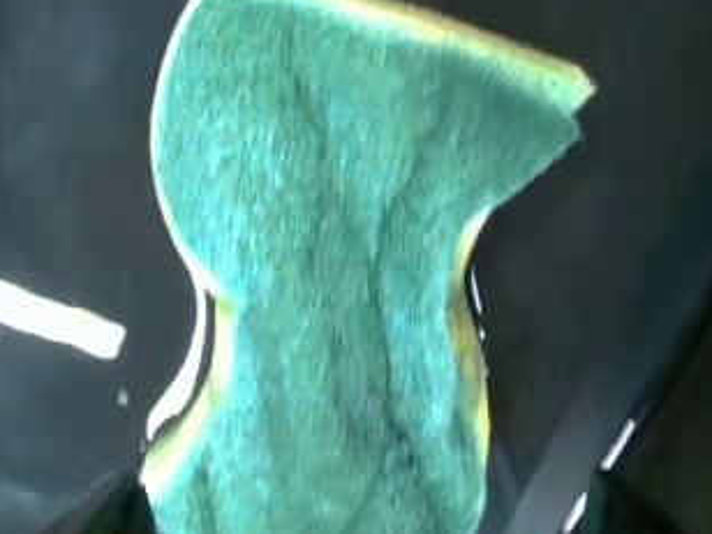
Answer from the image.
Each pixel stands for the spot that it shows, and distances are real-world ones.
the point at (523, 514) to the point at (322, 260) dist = 104 millimeters
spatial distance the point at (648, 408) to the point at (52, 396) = 139 millimeters
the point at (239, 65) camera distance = 113 millimeters
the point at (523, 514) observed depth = 193 millimeters
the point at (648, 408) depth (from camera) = 177 millimeters
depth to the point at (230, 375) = 142 millimeters
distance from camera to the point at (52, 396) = 175 millimeters
